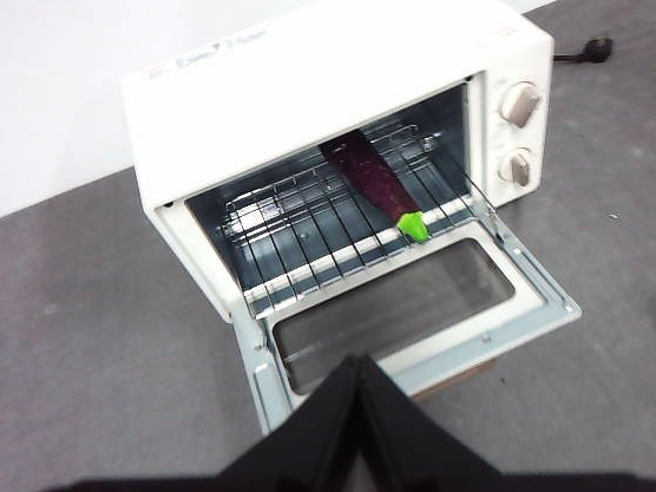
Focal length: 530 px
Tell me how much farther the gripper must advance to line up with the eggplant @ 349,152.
The along-axis distance from the fingertips to the eggplant @ 349,152 works out to 42 cm.
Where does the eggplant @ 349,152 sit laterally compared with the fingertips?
The left/right displacement of the eggplant @ 349,152 relative to the tool tip is 1 cm to the left.
